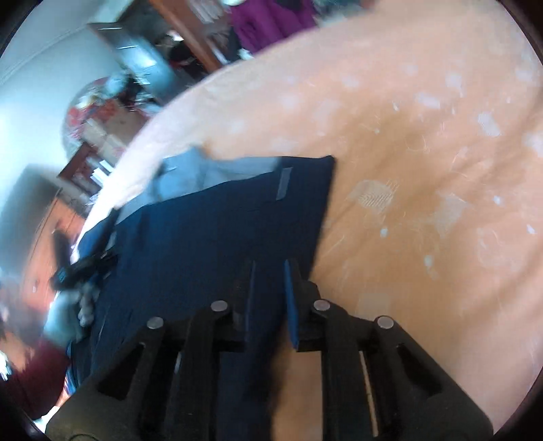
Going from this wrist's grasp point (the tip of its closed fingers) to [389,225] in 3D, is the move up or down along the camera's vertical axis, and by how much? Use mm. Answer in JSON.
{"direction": "up", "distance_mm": 30}

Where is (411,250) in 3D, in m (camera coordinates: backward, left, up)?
(-0.123, -0.102, -0.024)

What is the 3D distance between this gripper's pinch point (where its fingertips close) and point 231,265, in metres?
0.059

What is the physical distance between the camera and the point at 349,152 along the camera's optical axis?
0.204m

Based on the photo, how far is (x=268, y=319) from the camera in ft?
0.447

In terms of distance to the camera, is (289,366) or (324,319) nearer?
(324,319)

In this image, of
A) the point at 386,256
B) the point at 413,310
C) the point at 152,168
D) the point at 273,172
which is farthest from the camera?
the point at 152,168

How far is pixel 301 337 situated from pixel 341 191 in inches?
5.66

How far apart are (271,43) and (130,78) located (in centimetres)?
164.9

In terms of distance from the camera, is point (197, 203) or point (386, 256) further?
point (197, 203)

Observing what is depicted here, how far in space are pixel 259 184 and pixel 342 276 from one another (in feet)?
0.411

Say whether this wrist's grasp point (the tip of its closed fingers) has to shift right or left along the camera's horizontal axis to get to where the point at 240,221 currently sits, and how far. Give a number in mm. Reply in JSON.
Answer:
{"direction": "left", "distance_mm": 28}

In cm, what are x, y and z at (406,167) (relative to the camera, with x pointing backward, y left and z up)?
(-16.1, -13.0, 4.7)

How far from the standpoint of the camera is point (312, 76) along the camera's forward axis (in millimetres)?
352

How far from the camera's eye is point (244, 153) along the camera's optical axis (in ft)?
0.991

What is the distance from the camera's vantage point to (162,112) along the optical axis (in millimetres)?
1082

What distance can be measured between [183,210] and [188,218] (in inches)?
0.88

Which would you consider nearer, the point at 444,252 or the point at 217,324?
the point at 217,324

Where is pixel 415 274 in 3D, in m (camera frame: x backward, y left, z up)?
(-0.113, -0.100, -0.039)

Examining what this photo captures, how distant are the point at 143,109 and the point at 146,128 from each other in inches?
34.55

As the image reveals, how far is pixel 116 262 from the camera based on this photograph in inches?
11.36

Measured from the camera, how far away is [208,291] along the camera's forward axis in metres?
0.174

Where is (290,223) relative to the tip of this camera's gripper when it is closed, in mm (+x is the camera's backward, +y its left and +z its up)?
(-44, -18, 32)

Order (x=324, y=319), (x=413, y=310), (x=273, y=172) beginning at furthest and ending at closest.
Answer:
(x=273, y=172) → (x=413, y=310) → (x=324, y=319)

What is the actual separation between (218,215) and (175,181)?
16.5 cm

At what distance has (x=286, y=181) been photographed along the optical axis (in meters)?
0.203

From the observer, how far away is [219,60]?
4.874 ft
